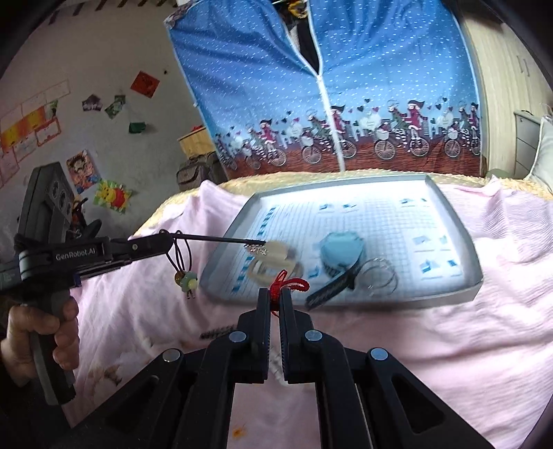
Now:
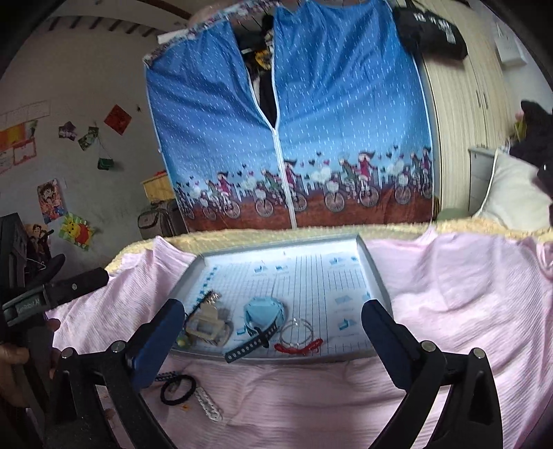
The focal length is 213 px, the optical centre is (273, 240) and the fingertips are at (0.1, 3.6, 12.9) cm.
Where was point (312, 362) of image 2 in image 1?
[401, 307]
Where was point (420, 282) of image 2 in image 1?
[492, 229]
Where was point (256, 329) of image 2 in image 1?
[341, 267]
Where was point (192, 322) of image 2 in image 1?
[255, 265]
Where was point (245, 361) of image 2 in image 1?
[324, 307]
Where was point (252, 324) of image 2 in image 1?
[334, 262]
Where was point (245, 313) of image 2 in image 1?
[321, 250]
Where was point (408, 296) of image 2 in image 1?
[485, 241]
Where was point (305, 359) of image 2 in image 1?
[396, 303]
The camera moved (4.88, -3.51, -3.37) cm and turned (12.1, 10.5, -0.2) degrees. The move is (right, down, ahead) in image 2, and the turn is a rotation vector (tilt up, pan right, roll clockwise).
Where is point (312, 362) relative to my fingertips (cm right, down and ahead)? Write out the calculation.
In image 1: (401, 307)
Lens distortion: too large to triangulate
Depth ~ 20.8 cm
Right of the camera ~ 4.5 cm
Down from the camera ~ 13.6 cm
From the fingertips = (right, down, depth) - fingertips = (4.5, 13.6, 20.8) - (0.1, 3.6, 12.9) = (4.4, 10.0, 7.9) cm
Would closing now pinch that exact spot? no
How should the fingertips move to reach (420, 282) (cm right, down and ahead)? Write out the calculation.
In image 1: (492, 229)
Lens distortion: too large to triangulate
Depth ~ 25.2 cm
Right of the camera ~ 21.4 cm
Down from the camera ~ 6.0 cm
From the fingertips = (right, down, depth) - fingertips = (21.4, 6.0, 25.2) - (0.1, 3.6, 12.9) = (21.3, 2.4, 12.3) cm
Would closing now pinch that exact spot? no
